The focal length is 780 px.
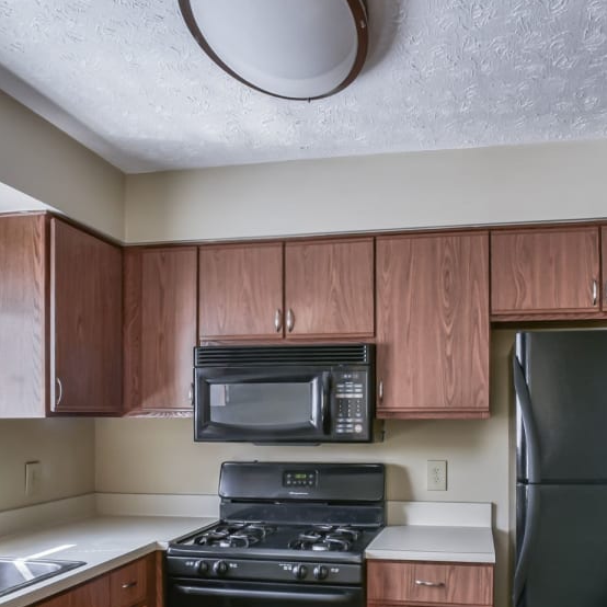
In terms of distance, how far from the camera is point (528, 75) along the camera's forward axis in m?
2.49

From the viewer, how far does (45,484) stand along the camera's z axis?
3.19 m

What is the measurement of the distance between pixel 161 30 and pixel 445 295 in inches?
60.6

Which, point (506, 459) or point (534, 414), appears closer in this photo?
point (534, 414)

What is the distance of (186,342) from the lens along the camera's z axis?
3.32 metres

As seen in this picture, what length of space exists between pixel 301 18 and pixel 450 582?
1902mm

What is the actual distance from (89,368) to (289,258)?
0.94 m

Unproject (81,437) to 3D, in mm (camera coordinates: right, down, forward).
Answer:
(-1033, 625, 3525)

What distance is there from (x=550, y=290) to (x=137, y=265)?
1.71m

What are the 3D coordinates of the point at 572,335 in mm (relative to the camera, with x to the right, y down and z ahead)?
(885, 113, 2649)

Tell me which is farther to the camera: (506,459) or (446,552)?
(506,459)

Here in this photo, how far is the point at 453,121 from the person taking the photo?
9.41ft

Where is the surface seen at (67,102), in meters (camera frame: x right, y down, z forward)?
(-0.78, -0.66, 2.61)

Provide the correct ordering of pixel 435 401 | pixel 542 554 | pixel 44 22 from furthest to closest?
pixel 435 401 → pixel 542 554 → pixel 44 22

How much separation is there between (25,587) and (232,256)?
1.68 meters

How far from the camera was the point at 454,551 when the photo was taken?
2736mm

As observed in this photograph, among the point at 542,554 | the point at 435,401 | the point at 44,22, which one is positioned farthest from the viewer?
the point at 435,401

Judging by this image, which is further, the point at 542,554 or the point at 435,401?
the point at 435,401

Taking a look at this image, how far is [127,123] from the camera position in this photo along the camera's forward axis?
9.25 ft

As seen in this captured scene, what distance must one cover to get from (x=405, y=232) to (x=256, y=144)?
0.69m

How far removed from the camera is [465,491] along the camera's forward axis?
3.32 m

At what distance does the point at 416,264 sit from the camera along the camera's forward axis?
10.4 feet

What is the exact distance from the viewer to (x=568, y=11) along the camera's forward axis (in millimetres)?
2096
